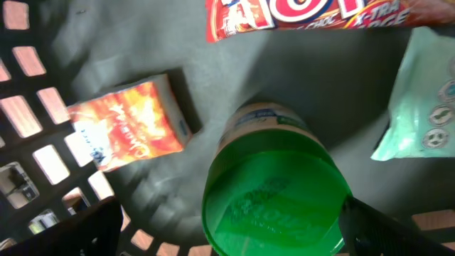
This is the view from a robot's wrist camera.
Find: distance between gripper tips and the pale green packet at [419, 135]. Roughly 13.2 cm.
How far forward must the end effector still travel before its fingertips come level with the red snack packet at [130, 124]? 6.9 cm ahead.
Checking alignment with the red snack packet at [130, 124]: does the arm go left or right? The answer is left.
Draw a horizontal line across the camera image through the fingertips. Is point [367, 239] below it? Yes.
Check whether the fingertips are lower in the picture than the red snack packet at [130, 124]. Yes.
